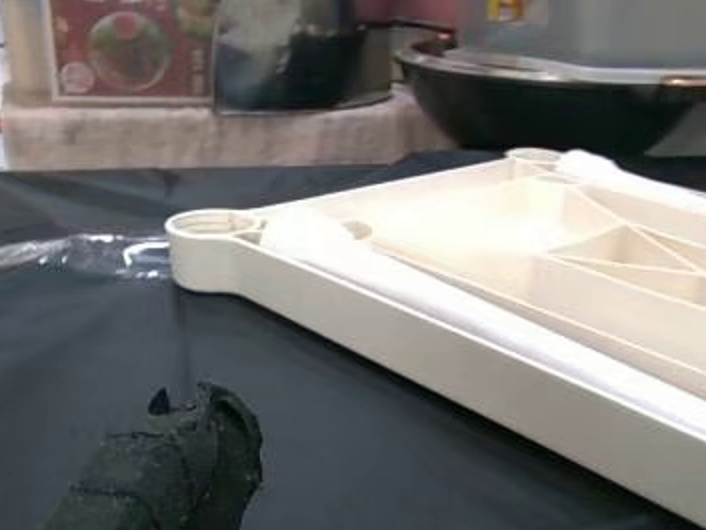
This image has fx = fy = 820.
* **measured depth of the spot at 185,311:** 17 in
* **farther of the spot at 637,35 and the spot at 353,477:** the spot at 637,35
* **the spot at 353,477 to the spot at 185,311 dist:** 7 in
* **closer to camera (the spot at 485,389 vs the spot at 251,291):** the spot at 485,389
* **the spot at 59,261 depth beyond the spot at 321,485:** 8 in
* **3D dist the spot at 251,291 to the spot at 59,261:** 5 in
